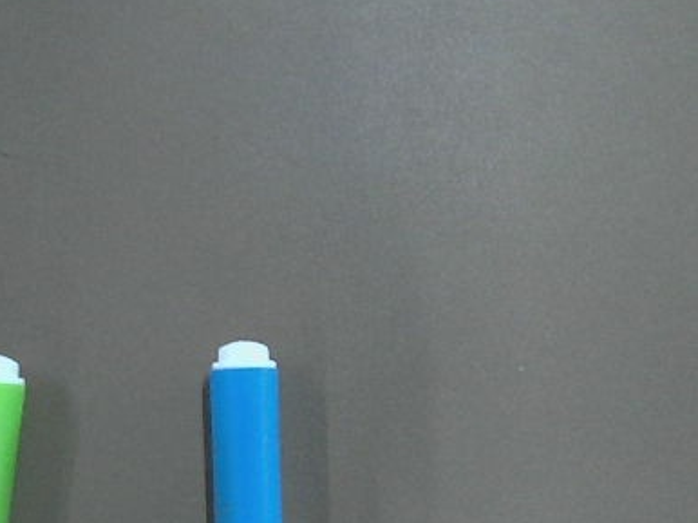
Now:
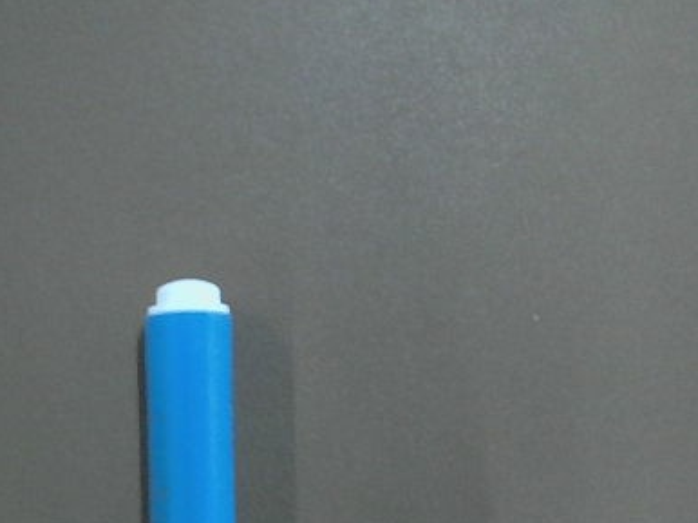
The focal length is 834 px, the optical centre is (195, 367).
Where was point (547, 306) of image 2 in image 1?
[529, 359]
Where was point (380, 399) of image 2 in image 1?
[396, 434]
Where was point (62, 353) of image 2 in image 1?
[143, 399]
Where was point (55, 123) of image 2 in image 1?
[136, 217]
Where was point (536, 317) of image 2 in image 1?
[520, 368]
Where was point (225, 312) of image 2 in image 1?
[272, 366]
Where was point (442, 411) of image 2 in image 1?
[446, 444]
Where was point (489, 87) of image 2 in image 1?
[480, 185]
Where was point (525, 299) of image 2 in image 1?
[512, 354]
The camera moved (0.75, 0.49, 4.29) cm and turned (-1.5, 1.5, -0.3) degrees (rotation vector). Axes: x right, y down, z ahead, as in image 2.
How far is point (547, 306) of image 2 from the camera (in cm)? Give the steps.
Match in image 1: (529, 359)
Lens distortion: small
Corrected for the turn = (529, 359) rotated by (1.5, -1.5, 0.3) degrees = (504, 339)
Disparity in x = 504 − 547 = -43 px
Pixels from centre = 504 − 195 = 309 px
Depth = (focal length × move right − pixels from centre × move ahead) ÷ disparity = (834 × 0.75 − 309 × 4.29) ÷ (-43) = (625.5 − 1325.61) ÷ (-43) = -700.11 ÷ (-43) = 16.3 cm
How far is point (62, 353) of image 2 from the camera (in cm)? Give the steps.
Match in image 1: (143, 399)
Lens distortion: small
Corrected for the turn = (143, 399) rotated by (1.5, -1.5, 0.3) degrees = (121, 377)
Disparity in x = 121 − 62 = 59 px
Pixels from centre = 121 − 195 = -74 px
Depth = (focal length × move right − pixels from centre × move ahead) ÷ disparity = (834 × 0.75 − (-74) × 4.29) ÷ 59 = (625.5 − (-317.46)) ÷ 59 = 942.96 ÷ 59 = 16.0 cm
